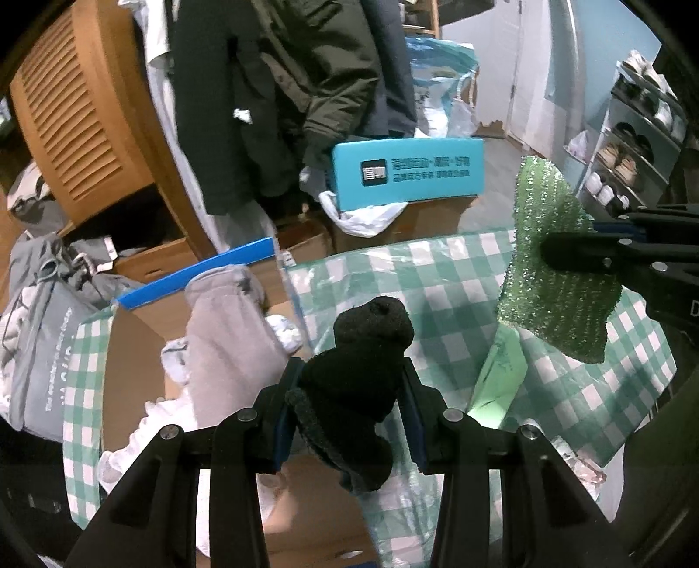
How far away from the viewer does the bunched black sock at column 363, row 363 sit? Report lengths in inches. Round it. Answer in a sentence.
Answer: The bunched black sock at column 363, row 363 lies at roughly 4 in from the camera.
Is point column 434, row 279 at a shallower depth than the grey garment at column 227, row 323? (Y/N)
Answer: N
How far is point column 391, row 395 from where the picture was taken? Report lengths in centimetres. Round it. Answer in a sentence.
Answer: Looking through the camera, point column 391, row 395 is about 9 cm away.
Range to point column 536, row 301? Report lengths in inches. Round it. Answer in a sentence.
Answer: The camera is separated from point column 536, row 301 by 4 in.
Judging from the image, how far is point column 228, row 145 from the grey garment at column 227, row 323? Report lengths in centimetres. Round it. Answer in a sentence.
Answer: The distance from point column 228, row 145 to the grey garment at column 227, row 323 is 39 cm.
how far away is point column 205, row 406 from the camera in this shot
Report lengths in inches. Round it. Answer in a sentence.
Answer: Along the camera's viewing axis, point column 205, row 406 is 7 in out.
